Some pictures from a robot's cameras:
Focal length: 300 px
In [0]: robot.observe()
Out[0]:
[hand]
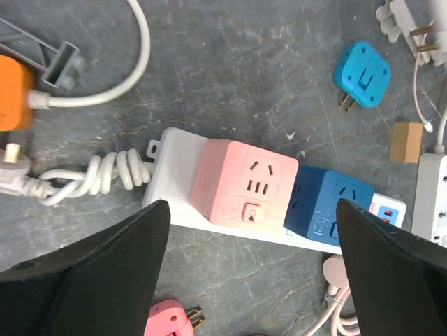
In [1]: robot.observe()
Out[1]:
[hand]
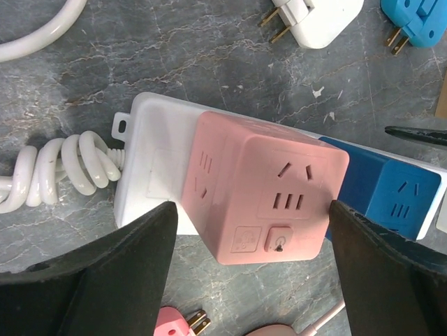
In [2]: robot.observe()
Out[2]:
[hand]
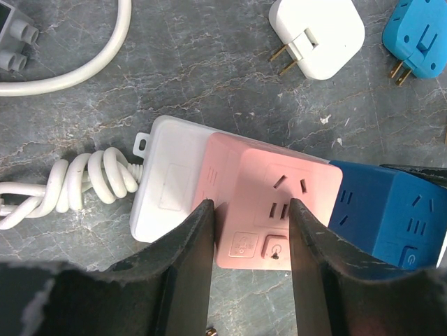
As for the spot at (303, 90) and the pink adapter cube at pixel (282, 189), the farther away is the spot at (303, 90).
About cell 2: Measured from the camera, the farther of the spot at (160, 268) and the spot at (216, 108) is the spot at (216, 108).
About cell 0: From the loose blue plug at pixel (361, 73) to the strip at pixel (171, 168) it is 0.233 meters.
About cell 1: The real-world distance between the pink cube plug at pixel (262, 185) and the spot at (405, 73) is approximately 0.212 meters.
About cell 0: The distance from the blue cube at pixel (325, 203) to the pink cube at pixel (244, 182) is 0.073 meters.
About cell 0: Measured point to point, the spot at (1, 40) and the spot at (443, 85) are 0.483 meters apart.
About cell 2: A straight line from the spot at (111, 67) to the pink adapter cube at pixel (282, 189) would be 0.129 meters long.
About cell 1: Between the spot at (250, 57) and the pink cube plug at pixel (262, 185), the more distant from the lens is the spot at (250, 57).
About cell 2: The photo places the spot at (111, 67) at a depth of 0.191 meters.
